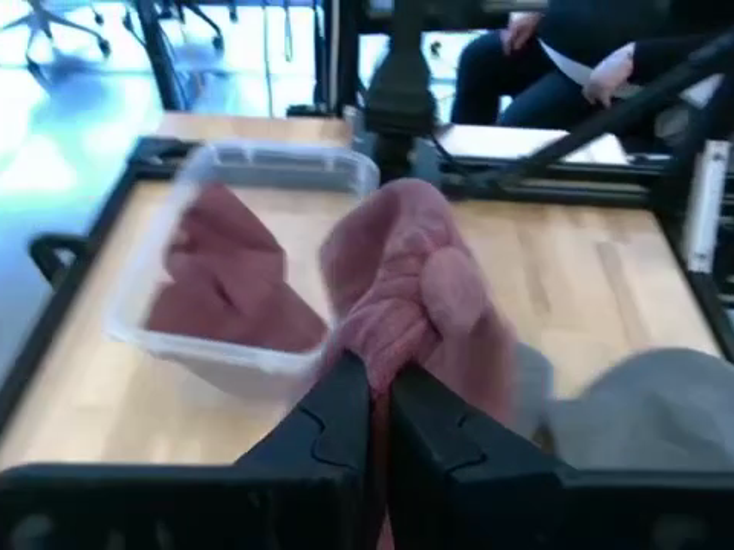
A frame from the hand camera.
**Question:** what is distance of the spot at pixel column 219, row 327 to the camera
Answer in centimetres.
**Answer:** 41.2 centimetres.

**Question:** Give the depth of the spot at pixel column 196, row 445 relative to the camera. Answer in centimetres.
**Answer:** 44.8 centimetres.

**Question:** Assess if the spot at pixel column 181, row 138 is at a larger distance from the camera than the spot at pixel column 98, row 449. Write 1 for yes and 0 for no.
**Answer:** 1

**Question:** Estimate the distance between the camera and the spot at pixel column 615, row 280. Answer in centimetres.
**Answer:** 60.7 centimetres.

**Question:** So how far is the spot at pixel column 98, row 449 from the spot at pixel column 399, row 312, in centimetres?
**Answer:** 45.0 centimetres.

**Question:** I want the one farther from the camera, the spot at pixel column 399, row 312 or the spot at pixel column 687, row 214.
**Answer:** The spot at pixel column 687, row 214.

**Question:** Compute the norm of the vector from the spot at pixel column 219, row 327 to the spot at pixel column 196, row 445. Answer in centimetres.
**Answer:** 12.5 centimetres.

